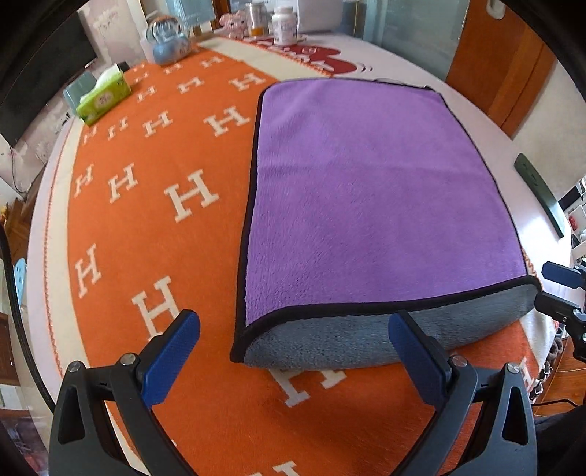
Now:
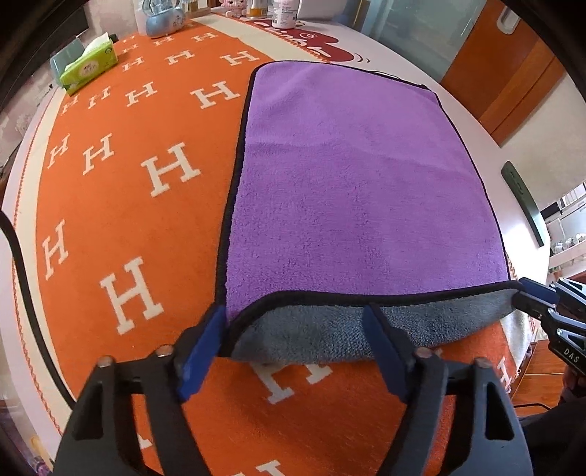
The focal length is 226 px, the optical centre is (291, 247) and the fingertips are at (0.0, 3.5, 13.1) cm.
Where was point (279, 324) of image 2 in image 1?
[291, 335]
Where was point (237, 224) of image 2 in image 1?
[254, 243]
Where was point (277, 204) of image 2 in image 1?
[289, 222]
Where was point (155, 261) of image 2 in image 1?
[182, 279]
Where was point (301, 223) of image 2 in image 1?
[312, 239]
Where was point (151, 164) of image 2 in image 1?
[173, 191]
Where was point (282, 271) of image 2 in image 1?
[295, 284]
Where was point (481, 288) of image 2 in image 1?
[496, 287]
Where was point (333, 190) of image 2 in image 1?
[340, 205]
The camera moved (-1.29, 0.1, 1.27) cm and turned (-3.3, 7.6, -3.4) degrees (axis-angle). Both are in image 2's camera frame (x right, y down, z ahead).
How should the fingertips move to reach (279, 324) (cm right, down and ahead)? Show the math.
Same point in image 1: (291, 335)
Lens distortion: small
With the camera's turn undone = (291, 335) rotated by (3.3, -7.6, 3.4) degrees = (256, 320)
Parallax in x = 256 - 279 = -23 px
Pixels from centre = 256 - 291 = -35 px
Depth = (focal length · move right - pixels from centre · move ahead) / parallax = (226 · (-1.29) - (-35) · 1.27) / (-23) = (-291.54 - (-44.45)) / (-23) = -247.09 / (-23) = 10.7 cm
Right of the camera = (x - centre x) · depth / focal length = (279 - 291) · 10.7 / 226 = -0.6 cm
Down from the camera = (y - centre y) · depth / focal length = (324 - 247) · 10.7 / 226 = 3.6 cm
Offset = (right, down, depth) - fingertips = (-0.6, 3.6, 10.7) - (0.0, 3.5, 13.1) = (-0.6, 0.1, -2.4) cm
Would the fingertips close on that exact spot? yes
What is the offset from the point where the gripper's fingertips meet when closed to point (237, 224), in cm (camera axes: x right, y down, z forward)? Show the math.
Same point in image 1: (254, 243)
Lens distortion: small
With the camera's turn undone = (254, 243) rotated by (3.3, -7.6, 3.4) degrees = (223, 226)
Parallax in x = 223 - 237 = -14 px
Pixels from centre = 223 - 291 = -68 px
Depth = (focal length · move right - pixels from centre · move ahead) / parallax = (226 · (-1.29) - (-68) · 1.27) / (-14) = (-291.54 - (-86.36)) / (-14) = -205.18 / (-14) = 14.7 cm
Right of the camera = (x - centre x) · depth / focal length = (237 - 291) · 14.7 / 226 = -3.5 cm
Down from the camera = (y - centre y) · depth / focal length = (224 - 247) · 14.7 / 226 = -1.5 cm
Offset = (right, down, depth) - fingertips = (-3.5, -1.5, 14.7) - (0.0, 3.5, 13.1) = (-3.5, -5.0, 1.6) cm
Would the fingertips close on that exact spot? no
